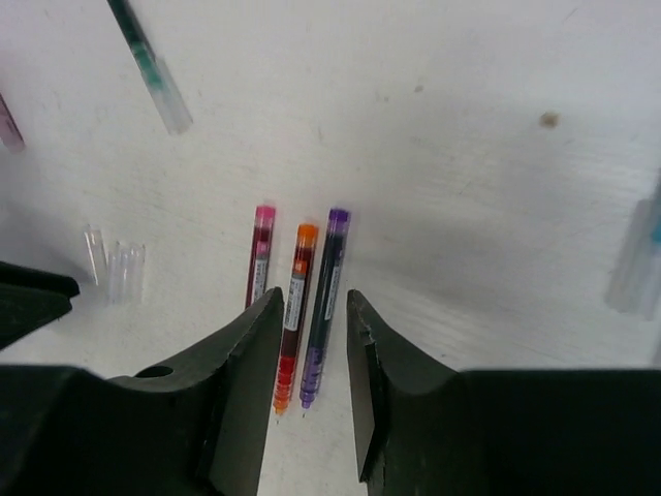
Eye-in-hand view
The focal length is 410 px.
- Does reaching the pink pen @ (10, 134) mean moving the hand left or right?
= left
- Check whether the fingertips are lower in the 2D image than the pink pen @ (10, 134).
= yes
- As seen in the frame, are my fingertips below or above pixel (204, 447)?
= above
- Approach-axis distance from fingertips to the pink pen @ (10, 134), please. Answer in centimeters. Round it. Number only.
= 18
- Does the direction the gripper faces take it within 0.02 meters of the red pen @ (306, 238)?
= no
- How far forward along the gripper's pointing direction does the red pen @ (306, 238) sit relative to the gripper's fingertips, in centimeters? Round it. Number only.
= 6
